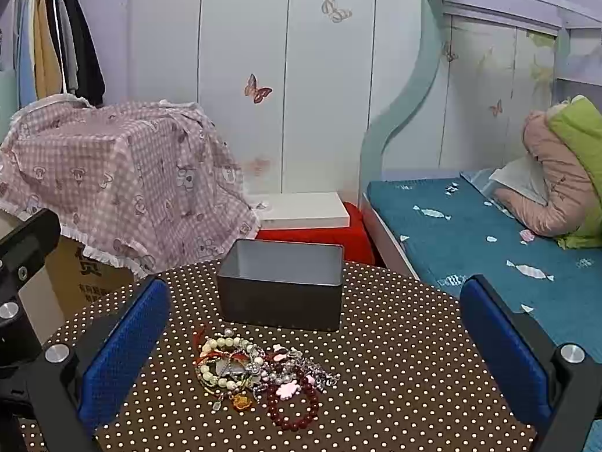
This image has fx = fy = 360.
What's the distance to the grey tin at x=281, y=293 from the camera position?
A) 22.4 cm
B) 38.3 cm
B
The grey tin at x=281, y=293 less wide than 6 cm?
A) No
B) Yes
A
